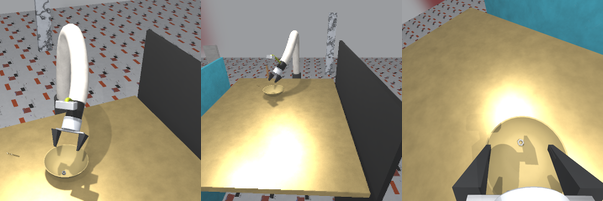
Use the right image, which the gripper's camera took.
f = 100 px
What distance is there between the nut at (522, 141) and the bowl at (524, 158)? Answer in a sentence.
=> The estimated distance from the bowl at (524, 158) to the nut at (522, 141) is 3.5 cm.
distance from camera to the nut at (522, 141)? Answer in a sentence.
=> The nut at (522, 141) has a depth from the camera of 23.9 cm.
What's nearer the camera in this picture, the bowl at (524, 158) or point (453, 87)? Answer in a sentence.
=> The nearer to the camera, of the bowl at (524, 158) and point (453, 87), is the bowl at (524, 158).
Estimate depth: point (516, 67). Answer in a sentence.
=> Judging by eye, point (516, 67) is 35.7 cm from the camera.
